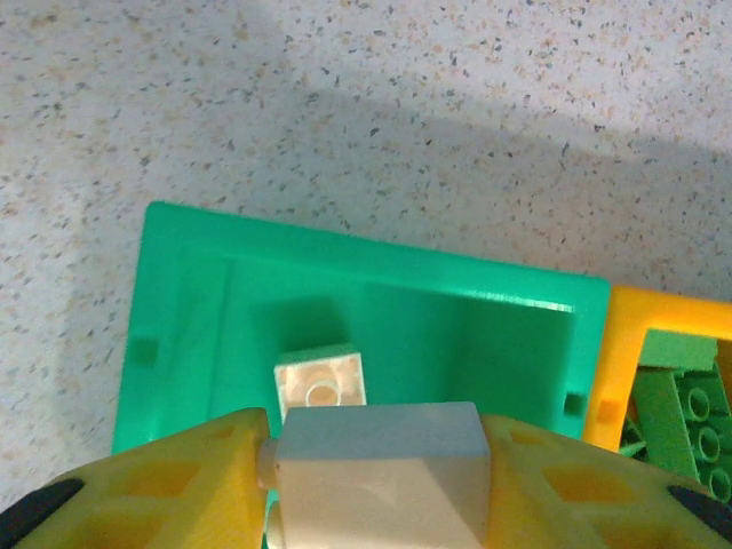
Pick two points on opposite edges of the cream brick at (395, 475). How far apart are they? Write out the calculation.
Real size ≈ 3.7 cm
Opposite edges: (276, 475), (490, 475)
Size in the image = 490 − 276 = 214 px
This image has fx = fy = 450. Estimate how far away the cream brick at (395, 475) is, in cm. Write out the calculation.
Distance from the camera = focal length × real size ÷ size in the image = 450 × 3.7 ÷ 214 = 7.8 cm
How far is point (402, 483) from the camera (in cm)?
7.6
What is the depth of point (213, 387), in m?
0.18
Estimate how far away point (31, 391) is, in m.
0.17
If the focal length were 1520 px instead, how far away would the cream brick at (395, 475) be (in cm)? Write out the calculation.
Distance from the camera = focal length × real size ÷ size in the image = 1520 × 3.7 ÷ 214 = 26.3 cm
